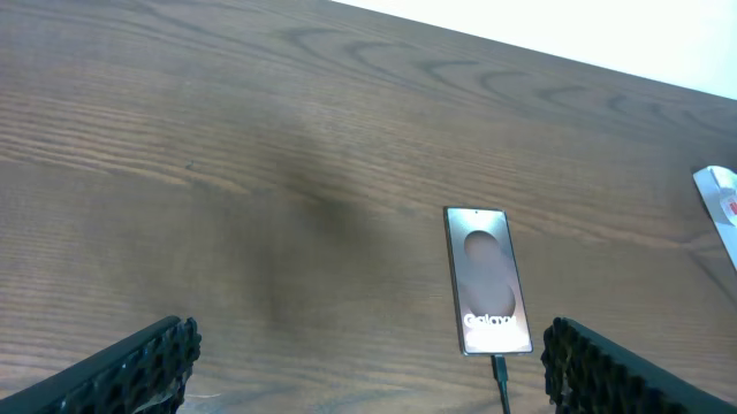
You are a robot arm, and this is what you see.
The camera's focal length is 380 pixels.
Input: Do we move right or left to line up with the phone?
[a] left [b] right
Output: b
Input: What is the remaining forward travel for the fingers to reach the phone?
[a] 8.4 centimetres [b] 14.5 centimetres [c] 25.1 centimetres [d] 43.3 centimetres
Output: c
